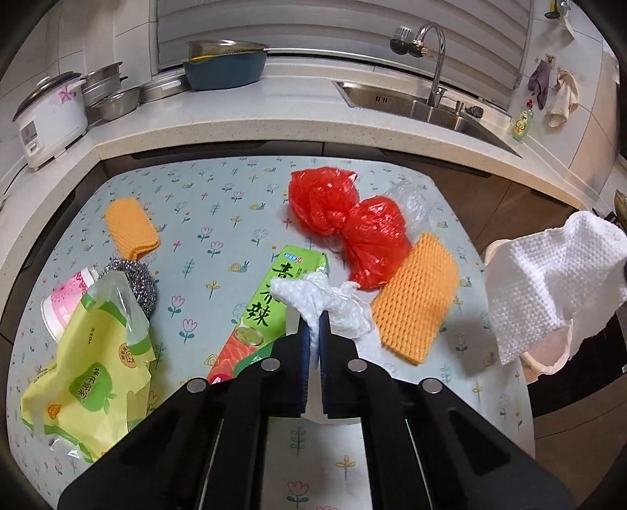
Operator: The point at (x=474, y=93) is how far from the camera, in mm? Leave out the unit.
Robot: 760
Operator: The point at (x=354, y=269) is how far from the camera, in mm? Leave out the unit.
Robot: 231
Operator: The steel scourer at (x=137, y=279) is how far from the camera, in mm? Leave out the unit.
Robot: 177
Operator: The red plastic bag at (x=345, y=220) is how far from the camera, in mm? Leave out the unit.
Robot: 228
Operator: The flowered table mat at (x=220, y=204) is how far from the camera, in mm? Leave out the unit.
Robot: 301
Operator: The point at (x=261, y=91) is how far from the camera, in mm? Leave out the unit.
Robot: 514
